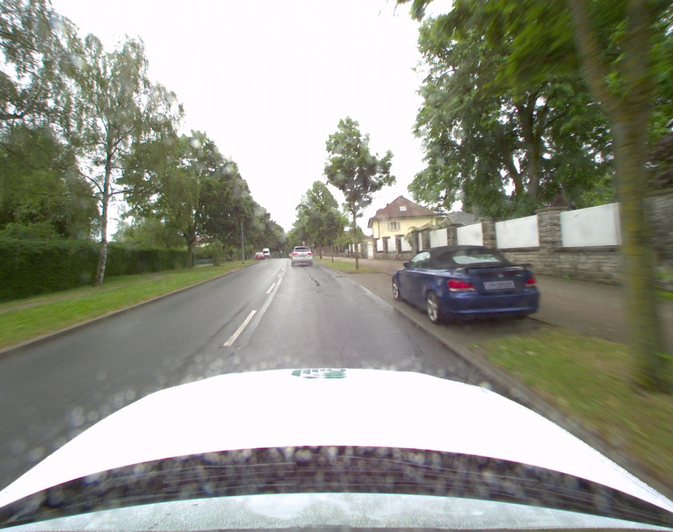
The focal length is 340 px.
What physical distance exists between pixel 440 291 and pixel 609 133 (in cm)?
329

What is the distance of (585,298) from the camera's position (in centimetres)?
748

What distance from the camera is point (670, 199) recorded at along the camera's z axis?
7.38 meters

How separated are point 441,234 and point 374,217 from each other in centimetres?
4055

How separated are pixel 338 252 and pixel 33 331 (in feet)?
179

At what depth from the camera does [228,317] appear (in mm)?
7388

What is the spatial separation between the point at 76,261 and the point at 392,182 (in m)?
18.7

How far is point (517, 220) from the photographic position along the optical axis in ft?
41.9

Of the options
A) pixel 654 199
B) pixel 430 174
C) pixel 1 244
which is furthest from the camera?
pixel 430 174

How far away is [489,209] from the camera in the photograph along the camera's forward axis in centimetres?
2232

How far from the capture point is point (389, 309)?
796 cm

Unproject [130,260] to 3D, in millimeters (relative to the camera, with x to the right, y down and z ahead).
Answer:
(-16244, -434, 25378)

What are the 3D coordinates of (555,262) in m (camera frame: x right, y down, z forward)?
(6.56, -0.16, 10.61)

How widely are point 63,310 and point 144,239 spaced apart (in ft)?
119

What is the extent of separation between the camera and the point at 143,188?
17.5m

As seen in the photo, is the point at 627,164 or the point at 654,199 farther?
the point at 654,199

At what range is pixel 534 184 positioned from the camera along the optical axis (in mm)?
21824

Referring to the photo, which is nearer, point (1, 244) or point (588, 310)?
point (588, 310)

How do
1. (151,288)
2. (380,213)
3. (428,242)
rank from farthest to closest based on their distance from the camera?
(380,213), (428,242), (151,288)

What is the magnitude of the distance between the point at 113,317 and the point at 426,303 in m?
6.86

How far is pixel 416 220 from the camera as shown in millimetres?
59289

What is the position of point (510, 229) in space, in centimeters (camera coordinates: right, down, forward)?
(656, -139, 1317)

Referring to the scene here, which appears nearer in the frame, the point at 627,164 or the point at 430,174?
the point at 627,164
